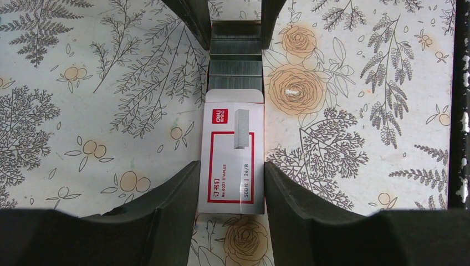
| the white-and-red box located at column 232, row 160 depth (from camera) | 5.6 inches |
